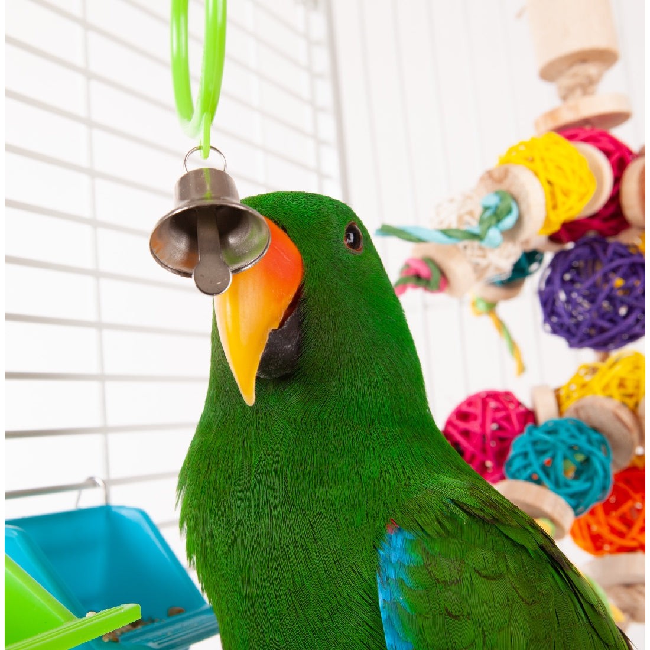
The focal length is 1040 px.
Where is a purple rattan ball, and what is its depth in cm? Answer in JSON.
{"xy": [595, 295], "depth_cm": 44.6}
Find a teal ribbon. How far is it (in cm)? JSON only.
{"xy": [480, 233], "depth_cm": 43.5}
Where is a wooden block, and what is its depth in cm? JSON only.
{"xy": [586, 113], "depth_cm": 48.0}
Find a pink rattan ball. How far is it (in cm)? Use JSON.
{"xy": [487, 430], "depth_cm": 44.2}
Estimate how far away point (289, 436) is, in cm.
32.4
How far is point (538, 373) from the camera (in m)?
0.611
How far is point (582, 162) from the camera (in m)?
0.440
